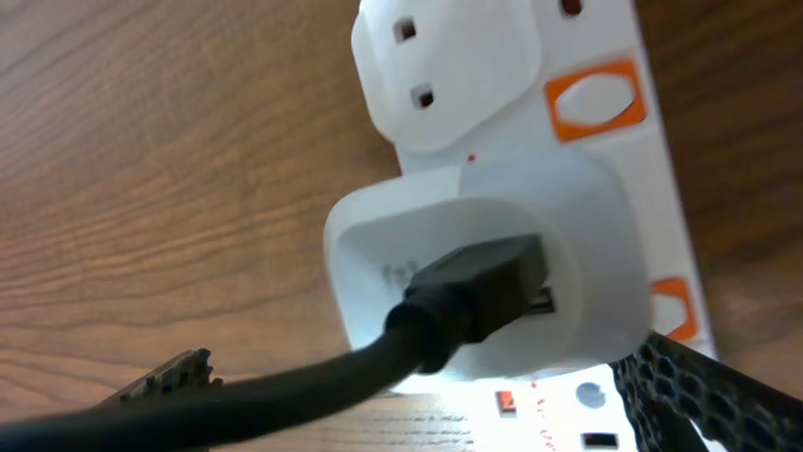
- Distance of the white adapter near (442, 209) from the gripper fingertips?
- Close to 1.7 in.
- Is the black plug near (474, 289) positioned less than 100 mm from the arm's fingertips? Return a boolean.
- true
